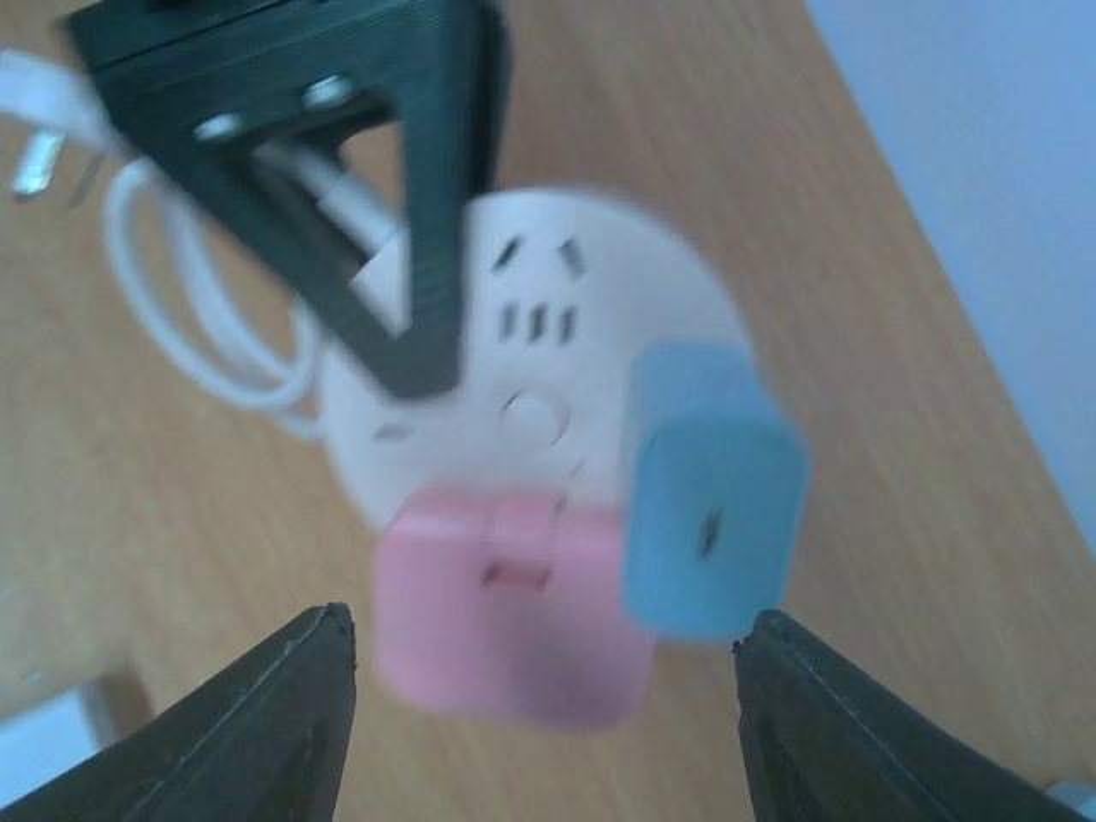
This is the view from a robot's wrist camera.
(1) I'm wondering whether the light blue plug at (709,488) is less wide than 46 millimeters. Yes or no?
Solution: Yes.
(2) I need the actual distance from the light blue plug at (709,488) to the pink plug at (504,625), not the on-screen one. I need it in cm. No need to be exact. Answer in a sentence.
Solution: The real-world distance between the light blue plug at (709,488) and the pink plug at (504,625) is approximately 6 centimeters.
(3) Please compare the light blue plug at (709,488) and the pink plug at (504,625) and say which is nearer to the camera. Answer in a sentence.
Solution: In this photo, of the light blue plug at (709,488) and the pink plug at (504,625), the one closer to the camera is the light blue plug.
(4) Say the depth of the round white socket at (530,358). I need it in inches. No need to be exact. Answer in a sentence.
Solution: Measured from the camera, the round white socket at (530,358) is 6 inches away.
